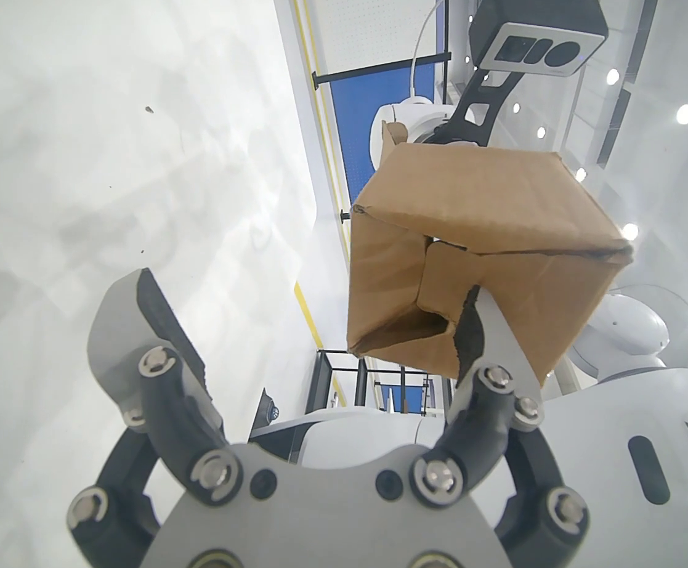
* **real distance the carton @ [483, 204] to the spot at [590, 147]:** 606.6 centimeters
* **distance from the spot at [543, 347] to the spot at [163, 50]:** 31.8 centimeters
* **sensor-to-spot at [590, 147] distance:** 440.8 centimeters
* **the carton @ [483, 204] distance from lens:** 10.8 centimeters
* **measured depth of the spot at [588, 453]:** 34.1 centimeters
